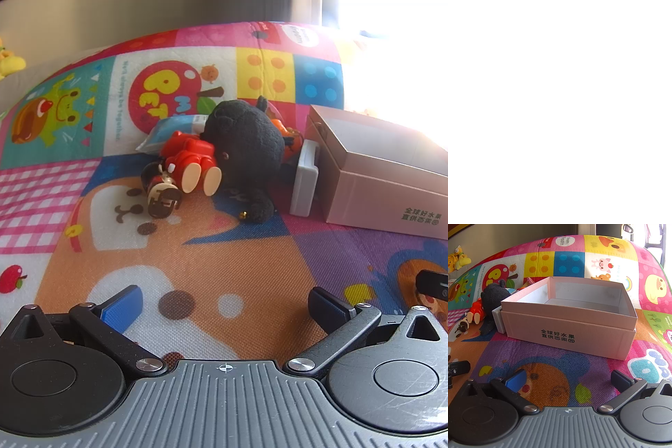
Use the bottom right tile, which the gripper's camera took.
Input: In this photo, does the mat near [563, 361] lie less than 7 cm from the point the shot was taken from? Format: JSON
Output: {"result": false}
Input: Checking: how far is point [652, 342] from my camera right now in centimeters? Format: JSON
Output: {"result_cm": 20.2}
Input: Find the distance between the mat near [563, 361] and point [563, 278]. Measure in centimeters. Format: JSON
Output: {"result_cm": 24.1}
